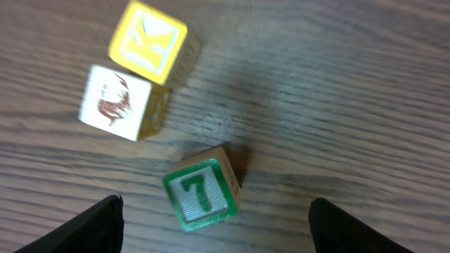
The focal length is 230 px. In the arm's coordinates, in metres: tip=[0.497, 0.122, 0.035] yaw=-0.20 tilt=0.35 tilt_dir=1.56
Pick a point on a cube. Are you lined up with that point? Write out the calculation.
Cube: pixel (124, 102)
Going straight down, the gripper lands at: (224, 198)
Gap right in the image ≈ -0.048 m
Gap up in the image ≈ 0.043 m
Image right, in the arm's axes = (cos(yaw), sin(yaw)) = (cos(-0.20), sin(-0.20)) = (0.980, -0.199)
Image up, in the arm's axes = (-sin(yaw), cos(yaw)) = (0.199, 0.980)
Move = gap right × image right + gap up × image up = -0.048 × (0.980, -0.199) + 0.043 × (0.199, 0.980) = (-0.038, 0.052) m
New position = tip + move = (0.497, 0.122) + (-0.038, 0.052) = (0.459, 0.174) m
Distance to move = √((-0.038)² + 0.052²) = 0.064 m
Lined up (within 0.02 m)? 0.064 ≥ 0.02, so no
